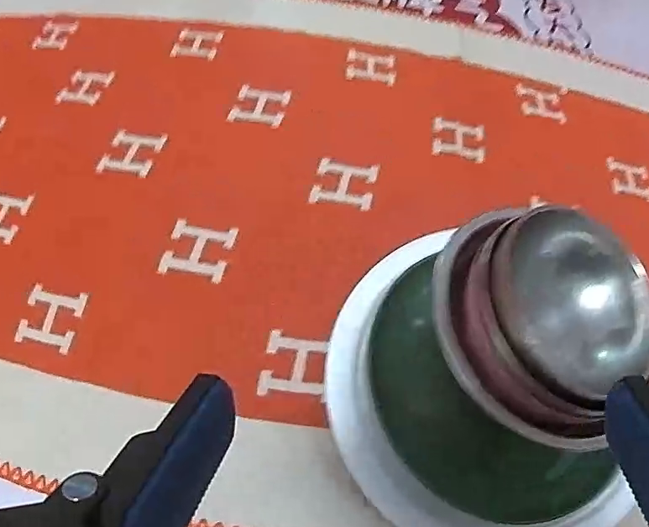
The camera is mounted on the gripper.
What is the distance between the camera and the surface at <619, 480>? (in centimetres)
25.9 centimetres
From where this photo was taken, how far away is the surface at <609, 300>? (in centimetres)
24.9 centimetres
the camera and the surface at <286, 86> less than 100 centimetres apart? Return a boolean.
true
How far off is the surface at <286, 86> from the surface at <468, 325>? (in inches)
11.5 inches
